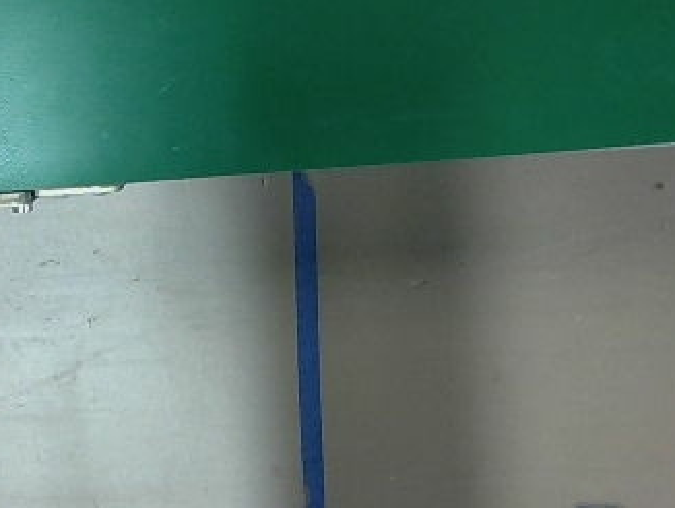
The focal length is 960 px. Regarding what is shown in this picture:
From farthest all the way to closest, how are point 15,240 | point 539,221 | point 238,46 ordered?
point 539,221
point 15,240
point 238,46

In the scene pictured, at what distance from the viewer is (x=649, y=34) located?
14.47 inches

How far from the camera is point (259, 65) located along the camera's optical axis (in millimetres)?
352

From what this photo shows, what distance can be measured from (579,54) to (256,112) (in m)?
0.121

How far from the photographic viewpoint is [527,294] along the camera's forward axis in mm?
462

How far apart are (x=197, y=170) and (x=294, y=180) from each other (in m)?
0.085

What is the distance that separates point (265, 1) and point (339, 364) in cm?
18.5

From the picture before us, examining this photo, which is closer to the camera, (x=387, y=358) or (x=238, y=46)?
(x=238, y=46)

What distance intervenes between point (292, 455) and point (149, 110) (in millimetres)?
196

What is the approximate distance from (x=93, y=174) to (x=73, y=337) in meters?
0.116

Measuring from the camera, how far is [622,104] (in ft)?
1.222

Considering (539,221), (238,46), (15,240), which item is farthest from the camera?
(539,221)

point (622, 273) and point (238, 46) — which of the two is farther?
point (622, 273)

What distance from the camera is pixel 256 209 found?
1.431 feet

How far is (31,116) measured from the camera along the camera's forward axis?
34.6cm

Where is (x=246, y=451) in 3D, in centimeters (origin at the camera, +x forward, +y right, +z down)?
(46.6, -4.4, 9.4)

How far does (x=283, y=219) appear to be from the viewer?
1.440 ft

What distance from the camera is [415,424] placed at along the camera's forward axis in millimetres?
472

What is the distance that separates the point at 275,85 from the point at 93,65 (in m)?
0.068

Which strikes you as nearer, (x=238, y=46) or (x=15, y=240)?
(x=238, y=46)

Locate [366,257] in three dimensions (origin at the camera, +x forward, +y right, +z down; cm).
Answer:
(44.8, 1.3, 0.1)

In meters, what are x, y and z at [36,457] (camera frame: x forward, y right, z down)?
(0.454, -0.144, 0.098)

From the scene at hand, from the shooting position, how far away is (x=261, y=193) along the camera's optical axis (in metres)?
0.435
